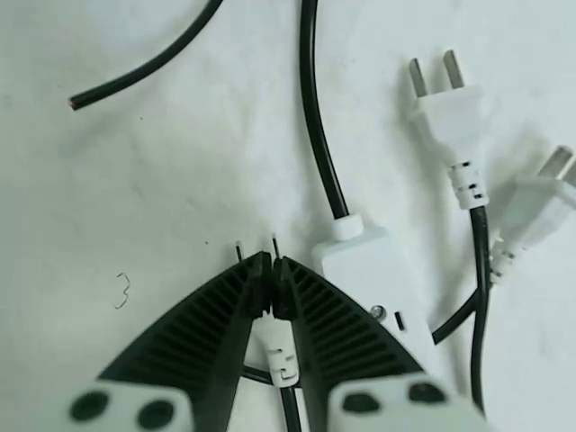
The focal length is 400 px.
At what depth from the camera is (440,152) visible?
14.2cm

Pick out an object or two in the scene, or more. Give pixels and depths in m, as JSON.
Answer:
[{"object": "loose plug", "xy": [447, 108], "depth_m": 0.138}, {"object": "two-prong plug", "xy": [277, 355], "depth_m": 0.149}]

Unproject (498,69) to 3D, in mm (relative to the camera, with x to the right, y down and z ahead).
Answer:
(74, -53, 149)

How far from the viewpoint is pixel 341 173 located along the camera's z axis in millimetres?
148

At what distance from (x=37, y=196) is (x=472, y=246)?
0.520ft

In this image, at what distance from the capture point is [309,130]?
14.2 cm

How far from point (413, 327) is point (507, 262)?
1.71 inches

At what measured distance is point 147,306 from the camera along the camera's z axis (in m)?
0.148

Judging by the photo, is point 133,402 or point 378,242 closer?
point 133,402

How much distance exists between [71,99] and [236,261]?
0.077 m

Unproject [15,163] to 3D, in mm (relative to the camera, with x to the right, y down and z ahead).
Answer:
(-97, -18, 140)

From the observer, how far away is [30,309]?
0.475 feet

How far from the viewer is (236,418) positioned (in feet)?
0.512

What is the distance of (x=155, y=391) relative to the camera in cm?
7.3

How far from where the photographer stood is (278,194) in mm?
147

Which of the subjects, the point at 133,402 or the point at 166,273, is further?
the point at 166,273
